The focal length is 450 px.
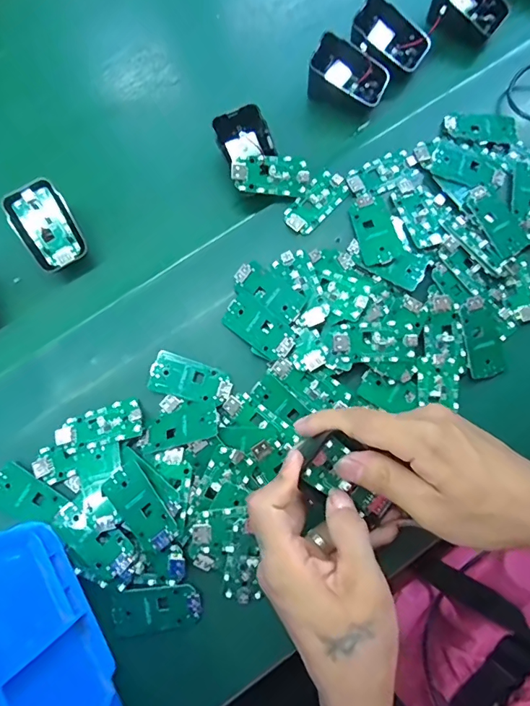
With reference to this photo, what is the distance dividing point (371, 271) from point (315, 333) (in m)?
0.072

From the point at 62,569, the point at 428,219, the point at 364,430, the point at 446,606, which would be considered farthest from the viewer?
the point at 446,606

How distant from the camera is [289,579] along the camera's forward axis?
23.8cm

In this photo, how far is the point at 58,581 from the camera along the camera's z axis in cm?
30.7

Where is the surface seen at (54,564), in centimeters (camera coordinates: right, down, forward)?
(-14.8, 14.9, 31.2)

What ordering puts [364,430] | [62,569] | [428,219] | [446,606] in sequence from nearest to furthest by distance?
[364,430]
[62,569]
[428,219]
[446,606]

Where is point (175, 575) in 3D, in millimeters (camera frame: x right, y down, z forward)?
(-65, 162, 323)

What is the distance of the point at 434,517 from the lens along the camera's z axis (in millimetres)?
248

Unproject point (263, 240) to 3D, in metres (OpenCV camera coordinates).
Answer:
(-0.001, -0.094, 0.372)

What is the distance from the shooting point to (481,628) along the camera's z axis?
0.379 meters

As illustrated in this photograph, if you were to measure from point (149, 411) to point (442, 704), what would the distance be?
0.334 meters

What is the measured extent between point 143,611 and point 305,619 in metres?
0.145

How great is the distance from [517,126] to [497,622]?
433 millimetres

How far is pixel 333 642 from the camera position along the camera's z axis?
0.232 m

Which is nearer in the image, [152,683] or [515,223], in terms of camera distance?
[152,683]

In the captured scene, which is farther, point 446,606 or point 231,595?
point 446,606

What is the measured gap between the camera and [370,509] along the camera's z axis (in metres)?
0.287

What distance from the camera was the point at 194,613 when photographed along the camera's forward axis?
319 millimetres

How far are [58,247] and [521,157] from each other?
1.338 feet

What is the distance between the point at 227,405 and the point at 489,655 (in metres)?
0.298

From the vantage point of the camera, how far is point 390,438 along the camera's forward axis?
10.05 inches

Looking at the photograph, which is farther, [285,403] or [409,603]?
[409,603]

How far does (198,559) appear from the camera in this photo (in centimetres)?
31.9
